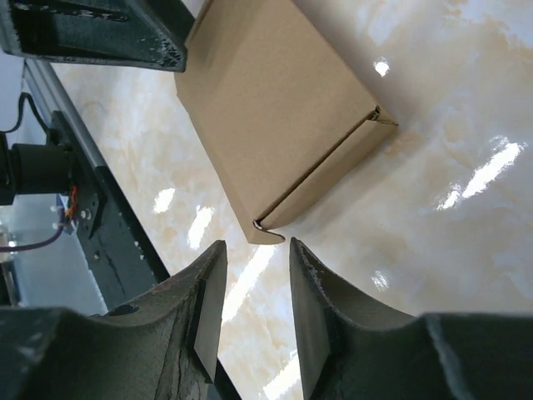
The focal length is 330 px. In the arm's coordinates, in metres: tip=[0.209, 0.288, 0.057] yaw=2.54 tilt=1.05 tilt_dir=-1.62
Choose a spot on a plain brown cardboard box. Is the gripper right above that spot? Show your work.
Plain brown cardboard box: at (286, 120)
Spot straight below the gripper: (315, 236)
Gap right in the image ~ 0.001 m
Gap up in the image ~ 0.060 m
Image right, in the arm's axes = (cos(yaw), sin(yaw)) = (cos(2.54), sin(2.54)) = (-0.824, 0.566)
Image up, in the arm's axes = (-sin(yaw), cos(yaw)) = (-0.566, -0.824)
Move = gap right * image right + gap up * image up = 0.001 * (-0.824, 0.566) + 0.060 * (-0.566, -0.824) = (-0.035, -0.049) m
New position = tip + move = (0.209, 0.288) + (-0.035, -0.049) = (0.174, 0.239) m
Distance to move = sqrt((-0.035)**2 + (-0.049)**2) = 0.060 m
Lined up (within 0.02 m)? 0.060 >= 0.02, so no
